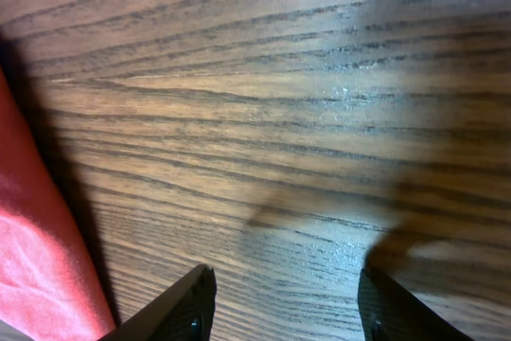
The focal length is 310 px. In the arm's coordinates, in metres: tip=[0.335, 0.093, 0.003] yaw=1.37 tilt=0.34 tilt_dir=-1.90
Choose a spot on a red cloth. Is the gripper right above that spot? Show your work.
Red cloth: pixel (45, 298)
Going straight down, the gripper lands at: (297, 257)
Offset right in the picture ≈ -0.135 m
Offset up in the picture ≈ -0.056 m
Picture right, in the arm's axes = (cos(yaw), sin(yaw)) = (cos(1.37), sin(1.37)) = (0.199, 0.980)
Picture up, in the arm's axes = (-sin(yaw), cos(yaw)) = (-0.980, 0.199)
Move = offset right * picture right + offset up * picture up = -0.135 * (0.199, 0.980) + (-0.056) * (-0.980, 0.199) = (0.028, -0.143) m
Goal = tip + move = (0.335, 0.093) + (0.028, -0.143) = (0.363, -0.050) m
Distance to move = sqrt(0.028^2 + (-0.143)^2) = 0.146 m
Lined up (within 0.02 m)? 0.146 >= 0.02, so no
